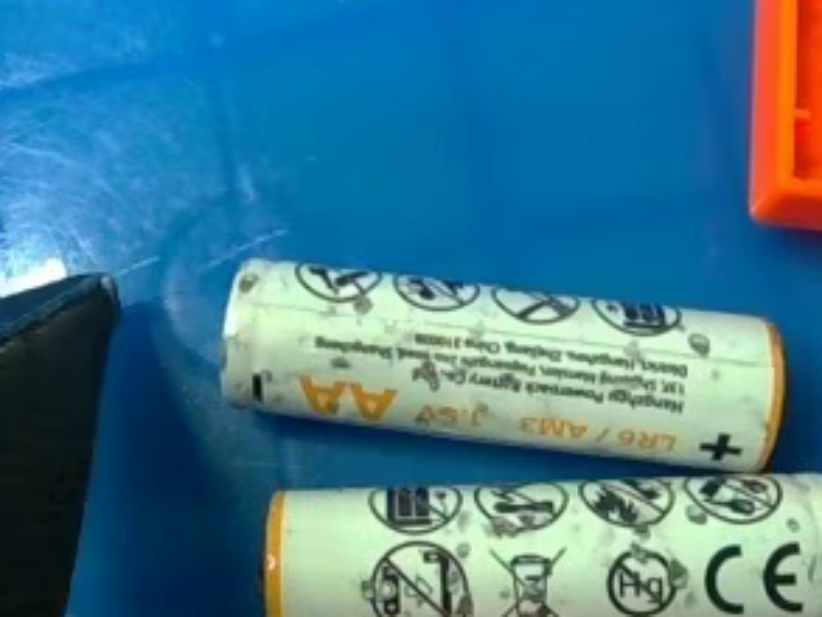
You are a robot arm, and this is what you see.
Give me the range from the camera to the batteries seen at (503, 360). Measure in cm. 9.5 cm
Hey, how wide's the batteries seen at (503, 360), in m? 0.014 m
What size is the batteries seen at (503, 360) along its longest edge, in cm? 4.8 cm
